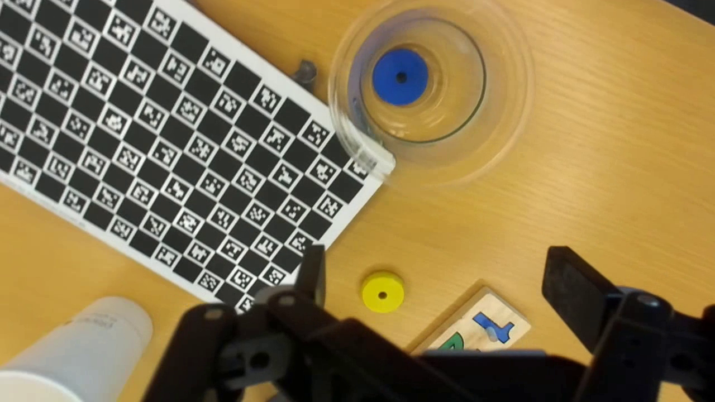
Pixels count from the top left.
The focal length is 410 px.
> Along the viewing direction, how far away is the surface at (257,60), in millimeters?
about 269 mm
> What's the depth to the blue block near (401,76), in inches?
about 11.0 in
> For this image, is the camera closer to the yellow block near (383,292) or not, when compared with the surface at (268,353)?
no
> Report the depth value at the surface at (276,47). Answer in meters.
about 0.279 m
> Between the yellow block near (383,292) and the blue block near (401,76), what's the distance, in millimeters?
about 176 mm
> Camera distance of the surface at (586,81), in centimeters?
about 28.3 cm
